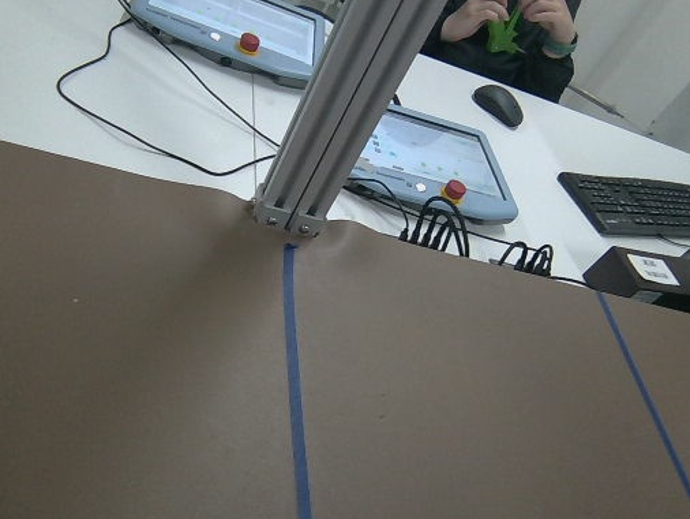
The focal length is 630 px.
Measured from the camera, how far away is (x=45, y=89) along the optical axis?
0.757 m

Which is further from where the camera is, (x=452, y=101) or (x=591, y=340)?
(x=452, y=101)

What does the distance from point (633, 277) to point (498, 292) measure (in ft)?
1.086

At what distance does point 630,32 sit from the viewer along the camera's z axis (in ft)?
7.607

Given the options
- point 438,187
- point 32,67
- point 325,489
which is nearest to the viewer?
point 325,489

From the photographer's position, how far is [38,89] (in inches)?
29.60

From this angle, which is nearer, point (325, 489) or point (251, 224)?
point (325, 489)

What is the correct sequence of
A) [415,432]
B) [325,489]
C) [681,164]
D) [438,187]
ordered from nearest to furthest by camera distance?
[325,489]
[415,432]
[438,187]
[681,164]

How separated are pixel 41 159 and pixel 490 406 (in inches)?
17.54

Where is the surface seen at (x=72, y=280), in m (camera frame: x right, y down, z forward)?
(-0.205, 0.016, 0.468)

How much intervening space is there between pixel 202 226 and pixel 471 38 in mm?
1062

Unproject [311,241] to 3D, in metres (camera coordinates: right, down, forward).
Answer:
(-0.032, -0.018, 0.606)

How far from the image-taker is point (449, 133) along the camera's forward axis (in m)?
1.046

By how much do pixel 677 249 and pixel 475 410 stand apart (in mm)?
802

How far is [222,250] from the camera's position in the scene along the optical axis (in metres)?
0.552

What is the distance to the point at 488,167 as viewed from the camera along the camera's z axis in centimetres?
102.4

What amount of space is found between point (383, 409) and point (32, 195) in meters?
0.333

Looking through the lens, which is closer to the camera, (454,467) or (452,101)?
(454,467)

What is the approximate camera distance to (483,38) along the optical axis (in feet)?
4.712

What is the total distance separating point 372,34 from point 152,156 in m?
0.388

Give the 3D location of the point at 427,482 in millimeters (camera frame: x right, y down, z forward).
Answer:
(63, 171, 485)

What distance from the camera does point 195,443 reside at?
0.425 meters

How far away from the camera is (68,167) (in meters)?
0.539
